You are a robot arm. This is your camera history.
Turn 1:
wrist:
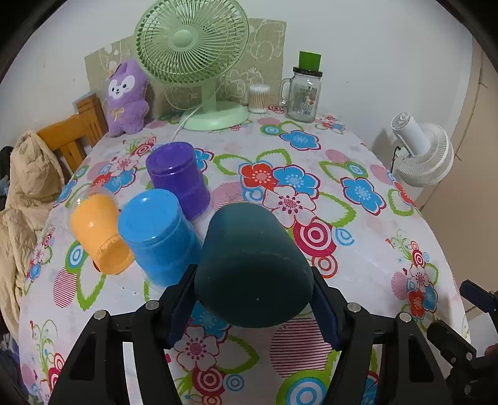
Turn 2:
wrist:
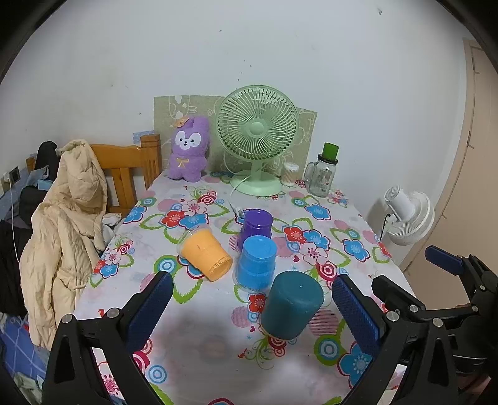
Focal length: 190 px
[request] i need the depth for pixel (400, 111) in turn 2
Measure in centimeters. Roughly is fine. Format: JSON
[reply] {"result_cm": 58}
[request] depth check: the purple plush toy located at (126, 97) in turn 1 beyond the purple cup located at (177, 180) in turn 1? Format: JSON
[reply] {"result": true}
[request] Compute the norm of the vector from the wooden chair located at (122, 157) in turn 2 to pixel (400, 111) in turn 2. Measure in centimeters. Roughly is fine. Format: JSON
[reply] {"result_cm": 120}
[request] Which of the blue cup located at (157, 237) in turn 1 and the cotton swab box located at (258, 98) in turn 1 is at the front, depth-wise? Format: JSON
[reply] {"result": "blue cup"}
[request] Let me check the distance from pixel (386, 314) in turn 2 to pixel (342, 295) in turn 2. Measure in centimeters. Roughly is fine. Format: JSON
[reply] {"result_cm": 3}
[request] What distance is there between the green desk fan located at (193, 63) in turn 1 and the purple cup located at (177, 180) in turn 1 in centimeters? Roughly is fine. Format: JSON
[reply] {"result_cm": 24}
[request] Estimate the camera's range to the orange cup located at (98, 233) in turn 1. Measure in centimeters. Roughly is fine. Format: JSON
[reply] {"result_cm": 14}
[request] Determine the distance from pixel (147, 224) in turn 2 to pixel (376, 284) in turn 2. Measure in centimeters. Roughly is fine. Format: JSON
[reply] {"result_cm": 45}
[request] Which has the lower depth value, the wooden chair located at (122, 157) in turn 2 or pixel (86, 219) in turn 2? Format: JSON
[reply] {"result": "pixel (86, 219) in turn 2"}
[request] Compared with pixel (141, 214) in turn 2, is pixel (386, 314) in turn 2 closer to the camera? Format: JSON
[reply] {"result": true}
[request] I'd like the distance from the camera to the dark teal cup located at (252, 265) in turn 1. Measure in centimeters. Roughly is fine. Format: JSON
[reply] {"result_cm": 8}
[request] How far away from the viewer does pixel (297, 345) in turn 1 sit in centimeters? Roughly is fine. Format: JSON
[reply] {"result_cm": 14}
